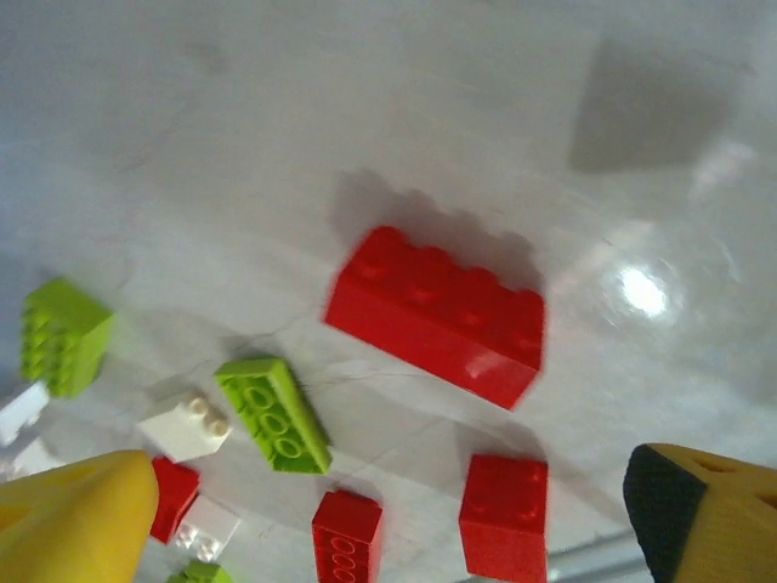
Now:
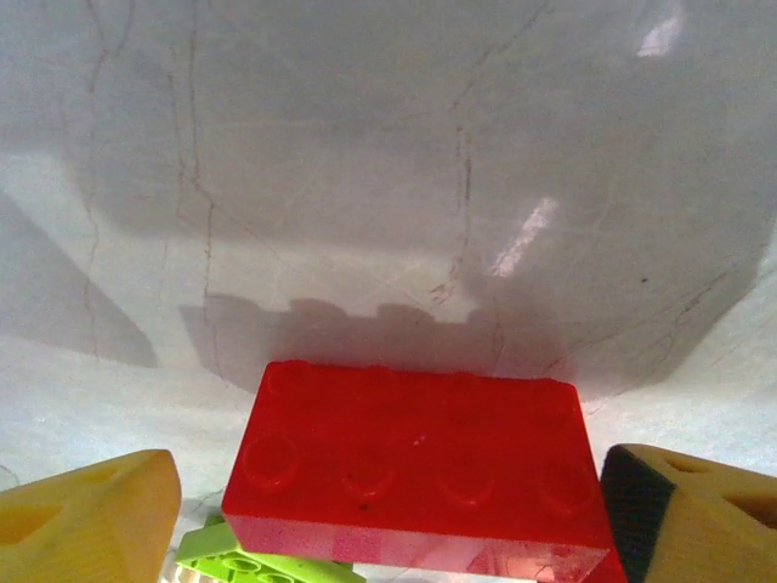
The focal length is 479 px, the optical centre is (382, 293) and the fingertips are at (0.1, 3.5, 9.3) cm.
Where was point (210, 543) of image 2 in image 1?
[249, 368]
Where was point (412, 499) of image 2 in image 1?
[442, 310]
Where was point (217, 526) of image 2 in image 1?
[255, 360]
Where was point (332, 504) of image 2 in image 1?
[399, 298]
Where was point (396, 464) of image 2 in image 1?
[437, 292]
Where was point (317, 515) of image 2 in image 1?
[391, 300]
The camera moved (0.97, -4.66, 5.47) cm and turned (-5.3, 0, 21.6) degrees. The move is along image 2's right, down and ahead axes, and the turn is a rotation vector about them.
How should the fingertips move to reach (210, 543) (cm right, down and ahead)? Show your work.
Same point in image 1: (249, 368)
Lens distortion: small
With the camera's turn undone = (249, 368) rotated by (5.3, 0, -21.6) degrees = (279, 367)
Disparity in y = 367 − 543 = -176 px
Pixels from centre = 367 − 293 = 74 px
Depth = (focal length × move down − pixels from centre × move ahead) ÷ disparity = (479 × (-4.66) − 74 × 5.47) ÷ (-176) = (-2232.14 − 404.78) ÷ (-176) = -2636.92 ÷ (-176) = 15.0 cm
Right of the camera = (x − centre x) × depth ÷ focal length = (210 − 382) × 15.0 ÷ 479 = -5.4 cm
Down from the camera = (y − centre y) × depth ÷ focal length = (543 − 293) × 15.0 ÷ 479 = 7.8 cm
From the fingertips = (right, down, depth) − fingertips = (-5.4, 7.8, 15.0) − (0.1, 3.5, 9.3) = (-5.5, 4.3, 5.7) cm
Would the fingertips close on that exact spot? no
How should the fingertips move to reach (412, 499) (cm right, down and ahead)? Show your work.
Same point in image 1: (442, 310)
Lens distortion: small
With the camera's turn undone = (442, 310) rotated by (5.3, 0, -21.6) degrees = (436, 243)
Disparity in y = 243 − 499 = -256 px
Pixels from centre = 243 − 293 = -50 px
Depth = (focal length × move down − pixels from centre × move ahead) ÷ disparity = (479 × (-4.66) − (-50) × 5.47) ÷ (-256) = (-2232.14 − (-273.5)) ÷ (-256) = -1958.64 ÷ (-256) = 7.7 cm
Right of the camera = (x − centre x) × depth ÷ focal length = (412 − 382) × 7.7 ÷ 479 = 0.5 cm
Down from the camera = (y − centre y) × depth ÷ focal length = (499 − 293) × 7.7 ÷ 479 = 3.3 cm
From the fingertips = (right, down, depth) − fingertips = (0.5, 3.3, 7.7) − (0.1, 3.5, 9.3) = (0.4, -0.2, -1.6) cm
Would the fingertips close on that exact spot? yes
